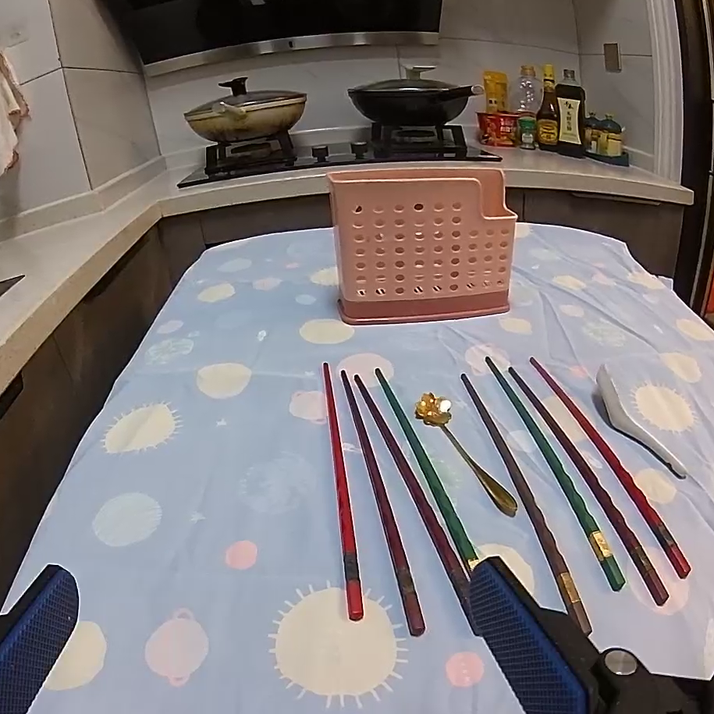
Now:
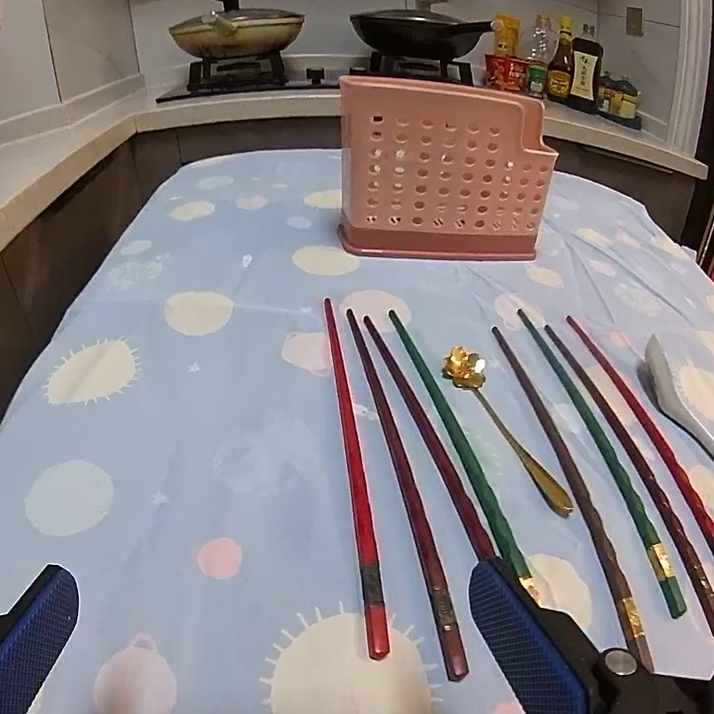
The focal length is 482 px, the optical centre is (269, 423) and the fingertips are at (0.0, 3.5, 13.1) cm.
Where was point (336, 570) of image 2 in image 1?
[326, 559]
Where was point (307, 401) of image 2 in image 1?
[308, 443]
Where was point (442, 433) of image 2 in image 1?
[411, 460]
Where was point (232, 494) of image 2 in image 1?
[252, 512]
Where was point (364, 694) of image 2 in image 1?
[345, 644]
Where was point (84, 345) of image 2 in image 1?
[133, 408]
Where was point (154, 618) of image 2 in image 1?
[191, 598]
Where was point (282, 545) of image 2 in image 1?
[287, 544]
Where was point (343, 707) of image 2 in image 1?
[329, 653]
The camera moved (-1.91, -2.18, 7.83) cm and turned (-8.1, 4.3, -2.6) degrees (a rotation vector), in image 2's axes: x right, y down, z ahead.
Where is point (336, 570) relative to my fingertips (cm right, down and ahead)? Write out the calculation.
In image 1: (326, 559)
Lens distortion: small
Without the rotation = (326, 559) rotated by (8.1, -4.3, 2.6) degrees = (284, 489)
Disparity in y = 489 - 570 = -81 px
Pixels from centre = 489 - 423 = 66 px
Depth = (focal length * move down - pixels from centre * move ahead) / disparity = (482 * (-2.18) - 66 * 7.83) / (-81) = (-1050.76 - 516.78) / (-81) = -1567.54 / (-81) = 19.4 cm
Right of the camera: about 2.8 cm
Down from the camera: about 6.1 cm
From the fingertips = (right, down, depth) - fingertips = (2.8, 6.1, 19.4) - (0.0, 3.5, 13.1) = (2.8, 2.6, 6.3) cm
If I closed now, would that point be between the fingertips? no
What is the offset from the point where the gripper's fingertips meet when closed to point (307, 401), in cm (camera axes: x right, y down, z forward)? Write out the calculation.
In image 1: (308, 443)
Lens distortion: small
Without the rotation = (308, 443) rotated by (8.1, -4.3, 2.6) degrees = (272, 376)
Disparity in x = 272 - 307 = -35 px
Pixels from centre = 272 - 269 = 3 px
Depth = (focal length * move right - pixels from centre * move ahead) / disparity = (482 * (-1.91) - 3 * 7.83) / (-35) = (-920.62 - 23.49) / (-35) = -944.11 / (-35) = 27.0 cm
Right of the camera = (x - centre x) * depth / focal length = (307 - 269) * 27.0 / 482 = 2.1 cm
Down from the camera = (y - centre y) * depth / focal length = (401 - 423) * 27.0 / 482 = -1.2 cm
From the fingertips = (right, down, depth) - fingertips = (2.1, -1.2, 27.0) - (0.0, 3.5, 13.1) = (2.1, -4.7, 13.9) cm
If I closed now, would that point be between the fingertips? no
